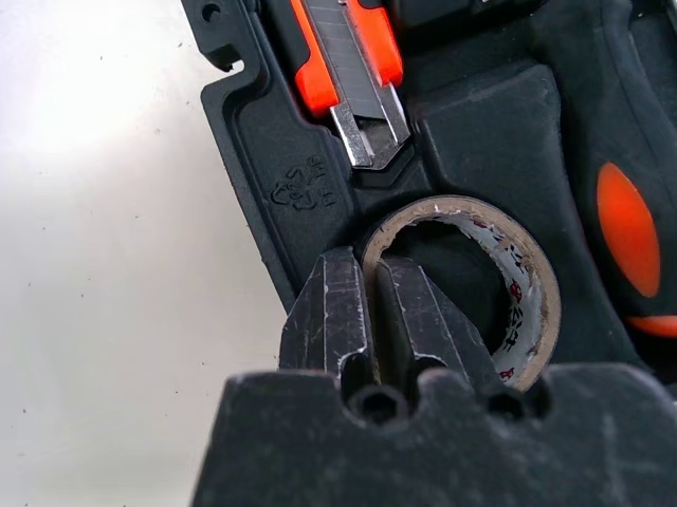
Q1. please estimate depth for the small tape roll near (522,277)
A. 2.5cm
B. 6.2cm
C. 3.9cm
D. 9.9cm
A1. D

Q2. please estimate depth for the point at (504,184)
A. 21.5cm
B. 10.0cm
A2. B

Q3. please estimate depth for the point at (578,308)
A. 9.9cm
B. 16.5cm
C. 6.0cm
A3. A

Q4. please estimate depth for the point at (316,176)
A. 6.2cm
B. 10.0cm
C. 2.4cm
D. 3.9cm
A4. B

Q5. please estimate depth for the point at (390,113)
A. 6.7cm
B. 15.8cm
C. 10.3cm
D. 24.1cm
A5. C

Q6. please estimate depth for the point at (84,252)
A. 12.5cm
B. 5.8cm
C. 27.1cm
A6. A

